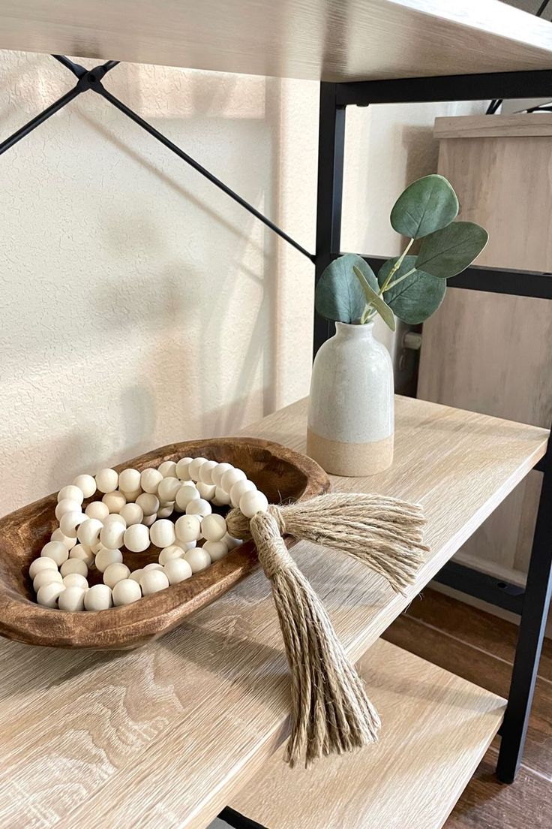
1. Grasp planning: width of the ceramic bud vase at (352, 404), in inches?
The ceramic bud vase at (352, 404): about 2.7 inches.
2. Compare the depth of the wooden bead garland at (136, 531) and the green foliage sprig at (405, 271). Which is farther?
The green foliage sprig is further away.
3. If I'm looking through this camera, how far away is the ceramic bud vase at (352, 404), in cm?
The ceramic bud vase at (352, 404) sits about 85.1 centimetres away.
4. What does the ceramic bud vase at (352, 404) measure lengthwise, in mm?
About 121 millimetres.
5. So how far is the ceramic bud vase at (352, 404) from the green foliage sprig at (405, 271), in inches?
Close to 4.7 inches.
